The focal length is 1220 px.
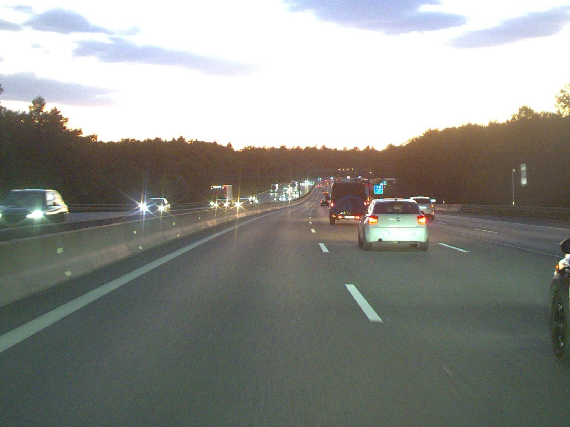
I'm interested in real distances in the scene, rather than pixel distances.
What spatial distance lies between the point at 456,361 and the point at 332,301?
6.38m

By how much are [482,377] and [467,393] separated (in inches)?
35.0

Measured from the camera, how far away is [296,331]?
1393 centimetres

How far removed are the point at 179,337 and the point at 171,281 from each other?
330 inches

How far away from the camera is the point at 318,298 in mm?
18354

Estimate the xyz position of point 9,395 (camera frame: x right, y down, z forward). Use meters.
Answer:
(-2.12, 1.39, 9.41)

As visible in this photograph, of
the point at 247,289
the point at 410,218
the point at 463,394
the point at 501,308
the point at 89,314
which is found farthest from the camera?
the point at 410,218

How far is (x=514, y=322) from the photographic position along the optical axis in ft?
49.7

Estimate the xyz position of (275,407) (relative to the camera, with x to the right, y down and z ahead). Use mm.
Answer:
(-67, 1414, 8952)

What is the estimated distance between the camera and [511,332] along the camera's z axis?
13951mm

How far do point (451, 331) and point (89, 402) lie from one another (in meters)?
6.07

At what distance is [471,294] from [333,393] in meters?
9.88

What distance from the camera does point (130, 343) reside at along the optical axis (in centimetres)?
1275

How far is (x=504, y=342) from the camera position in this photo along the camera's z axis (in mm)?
12969

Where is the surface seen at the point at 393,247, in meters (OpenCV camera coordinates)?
(2.85, 0.87, 32.06)

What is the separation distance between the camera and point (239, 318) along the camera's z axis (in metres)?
15.3

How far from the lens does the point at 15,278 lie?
56.0 feet

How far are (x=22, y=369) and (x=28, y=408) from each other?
201 centimetres

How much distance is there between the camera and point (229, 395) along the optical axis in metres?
9.46

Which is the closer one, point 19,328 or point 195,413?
point 195,413

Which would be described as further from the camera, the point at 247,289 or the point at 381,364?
the point at 247,289

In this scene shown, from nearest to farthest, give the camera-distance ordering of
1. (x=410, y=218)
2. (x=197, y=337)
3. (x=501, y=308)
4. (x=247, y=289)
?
(x=197, y=337)
(x=501, y=308)
(x=247, y=289)
(x=410, y=218)

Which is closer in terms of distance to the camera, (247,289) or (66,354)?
(66,354)
